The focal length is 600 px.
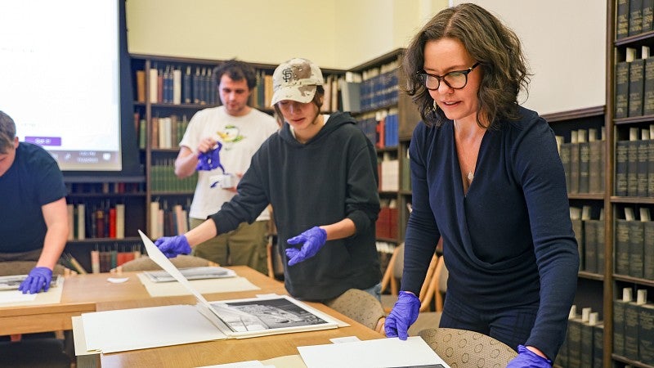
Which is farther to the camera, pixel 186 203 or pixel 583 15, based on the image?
pixel 186 203

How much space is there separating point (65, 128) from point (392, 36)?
257 cm

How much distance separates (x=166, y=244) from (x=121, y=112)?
2.83 meters

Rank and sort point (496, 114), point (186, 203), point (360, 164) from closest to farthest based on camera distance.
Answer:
point (496, 114) < point (360, 164) < point (186, 203)

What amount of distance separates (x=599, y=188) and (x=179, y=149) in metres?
3.16

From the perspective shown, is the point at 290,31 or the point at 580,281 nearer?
the point at 580,281

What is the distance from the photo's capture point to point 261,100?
203 inches

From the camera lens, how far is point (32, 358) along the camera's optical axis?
81.5 inches

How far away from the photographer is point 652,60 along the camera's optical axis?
2.69 metres

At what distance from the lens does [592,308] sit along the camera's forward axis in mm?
3168

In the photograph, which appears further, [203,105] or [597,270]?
[203,105]

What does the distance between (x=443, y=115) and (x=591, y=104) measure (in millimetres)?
2008

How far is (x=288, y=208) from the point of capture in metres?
2.01

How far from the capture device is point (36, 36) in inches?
164

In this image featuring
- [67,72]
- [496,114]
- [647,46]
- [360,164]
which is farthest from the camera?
[67,72]

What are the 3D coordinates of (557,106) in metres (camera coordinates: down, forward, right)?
(-0.43, 3.29, 1.27)

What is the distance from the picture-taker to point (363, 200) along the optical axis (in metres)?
1.90

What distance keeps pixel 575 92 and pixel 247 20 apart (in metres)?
3.26

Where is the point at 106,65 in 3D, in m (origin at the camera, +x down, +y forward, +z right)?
(-0.86, 4.34, -1.60)

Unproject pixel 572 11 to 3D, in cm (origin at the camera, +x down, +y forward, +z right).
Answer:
(-91, 317, 130)

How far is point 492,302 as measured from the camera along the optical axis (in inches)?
54.2

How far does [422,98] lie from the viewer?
1.41 metres

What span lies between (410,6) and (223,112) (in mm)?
2198
